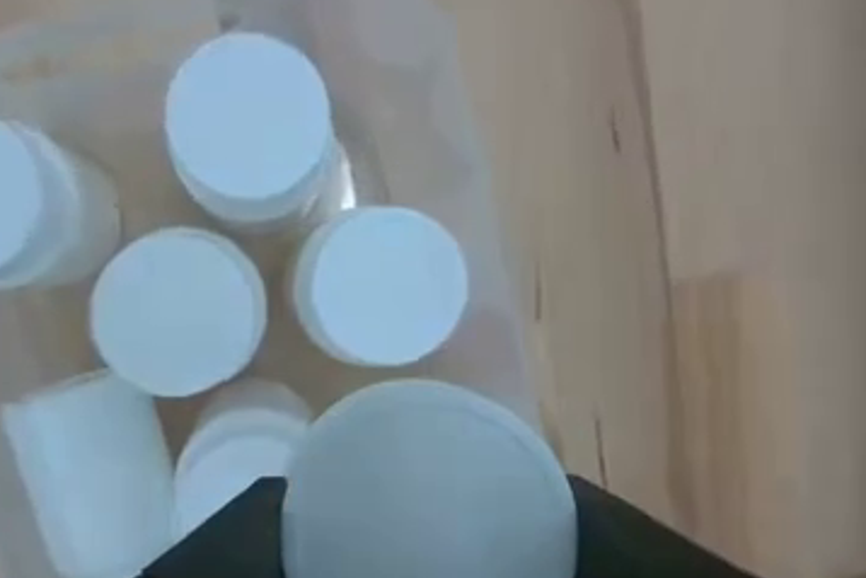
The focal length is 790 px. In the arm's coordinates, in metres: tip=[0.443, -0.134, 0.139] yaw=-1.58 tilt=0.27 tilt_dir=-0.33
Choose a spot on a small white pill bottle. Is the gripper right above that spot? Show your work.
Small white pill bottle: pixel (431, 533)
Where the gripper would land: (419, 506)
Offset right in the picture ≈ -0.002 m
Offset up in the picture ≈ 0.002 m
Picture right, in the arm's axes = (cos(yaw), sin(yaw)) = (cos(-1.58), sin(-1.58)) = (-0.009, -1.000)
Picture up, in the arm's axes = (-sin(yaw), cos(yaw)) = (1.000, -0.009)
Move = offset right × picture right + offset up × picture up = -0.002 × (-0.009, -1.000) + 0.002 × (1.000, -0.009) = (0.002, 0.002) m
Target = tip + move = (0.443, -0.134) + (0.002, 0.002) = (0.445, -0.132) m
Distance to move = √(0.002² + 0.002²) = 0.003 m
Lined up (within 0.02 m)? 0.003 < 0.02, so yes
